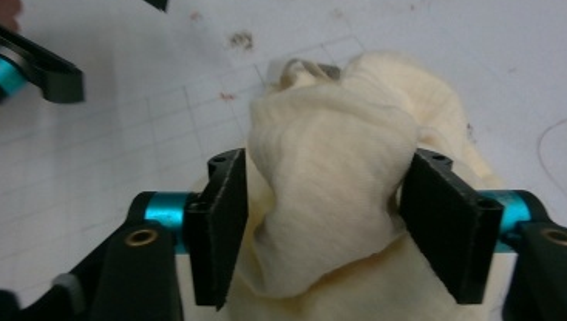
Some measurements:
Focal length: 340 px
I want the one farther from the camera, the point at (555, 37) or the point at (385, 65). It's the point at (555, 37).
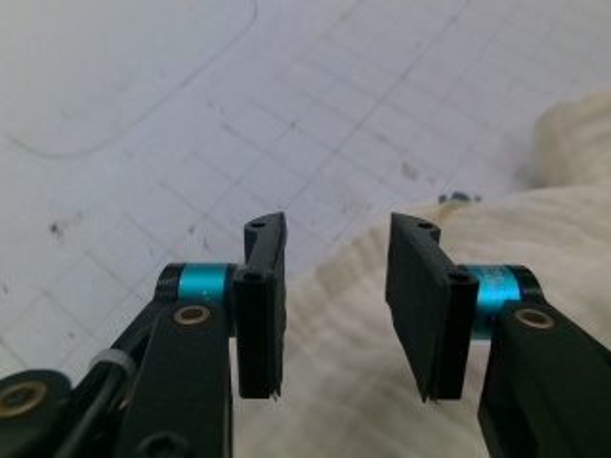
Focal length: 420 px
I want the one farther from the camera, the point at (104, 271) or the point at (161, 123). It's the point at (161, 123).
